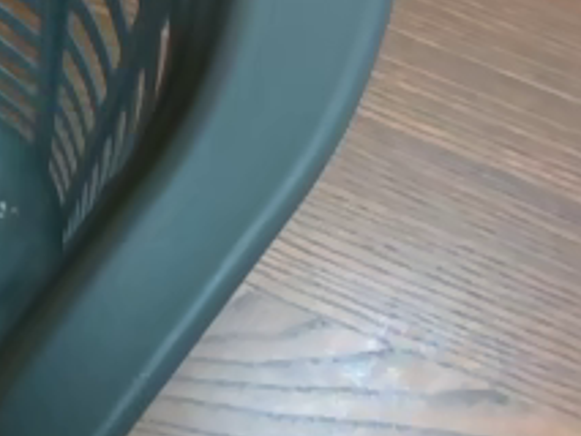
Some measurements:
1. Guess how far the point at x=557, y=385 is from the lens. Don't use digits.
four hundred two millimetres
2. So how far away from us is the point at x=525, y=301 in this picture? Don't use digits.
four hundred six millimetres
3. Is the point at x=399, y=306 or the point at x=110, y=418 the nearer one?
the point at x=110, y=418
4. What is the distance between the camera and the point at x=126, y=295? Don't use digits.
eighty-one millimetres
